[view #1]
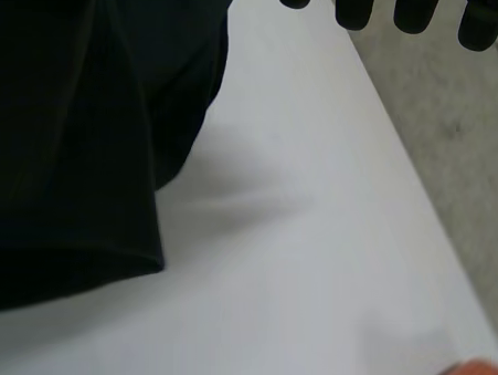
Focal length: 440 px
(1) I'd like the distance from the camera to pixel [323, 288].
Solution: 12.3 in.
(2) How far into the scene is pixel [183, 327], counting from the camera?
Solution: 8.3 in.
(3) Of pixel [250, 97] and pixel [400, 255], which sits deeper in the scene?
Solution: Pixel [400, 255].
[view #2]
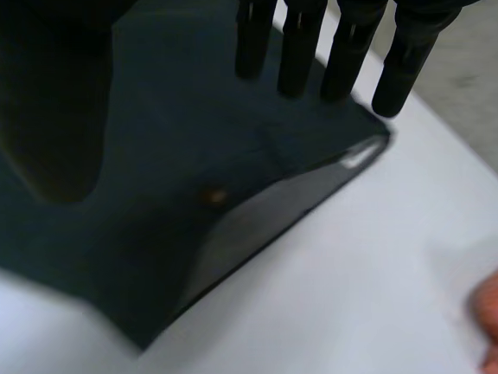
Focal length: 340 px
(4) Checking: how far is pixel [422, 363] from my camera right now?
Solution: 11.3 in.
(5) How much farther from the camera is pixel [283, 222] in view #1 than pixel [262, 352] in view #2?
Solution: 3.1 in.
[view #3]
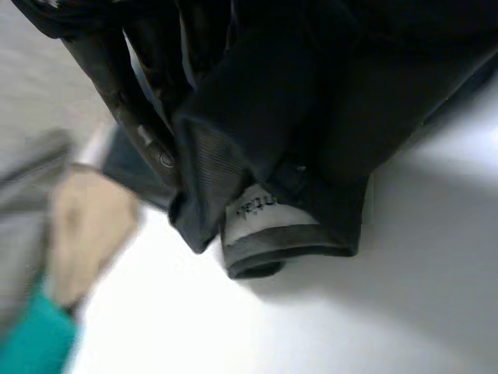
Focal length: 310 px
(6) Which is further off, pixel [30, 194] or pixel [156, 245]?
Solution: Pixel [30, 194].
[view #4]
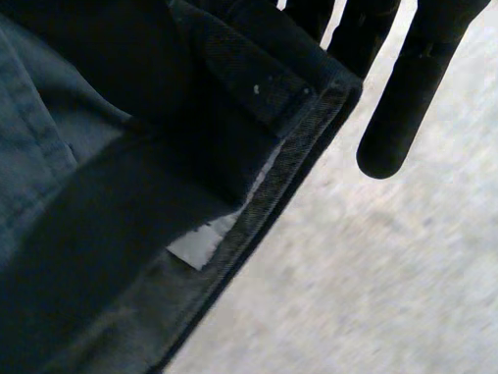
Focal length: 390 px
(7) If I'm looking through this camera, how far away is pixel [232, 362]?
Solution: 27.6 in.
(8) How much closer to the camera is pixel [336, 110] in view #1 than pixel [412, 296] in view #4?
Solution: 5.0 in.
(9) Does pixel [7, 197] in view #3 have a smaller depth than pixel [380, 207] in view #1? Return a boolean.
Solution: True
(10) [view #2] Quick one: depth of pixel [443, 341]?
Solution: 12.3 in.
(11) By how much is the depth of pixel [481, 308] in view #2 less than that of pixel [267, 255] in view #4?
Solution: 14.3 in.
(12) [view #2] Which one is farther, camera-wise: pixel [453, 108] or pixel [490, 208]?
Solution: Pixel [453, 108].
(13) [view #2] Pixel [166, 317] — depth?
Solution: 8.5 in.
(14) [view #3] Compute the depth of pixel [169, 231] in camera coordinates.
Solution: 9.4 in.
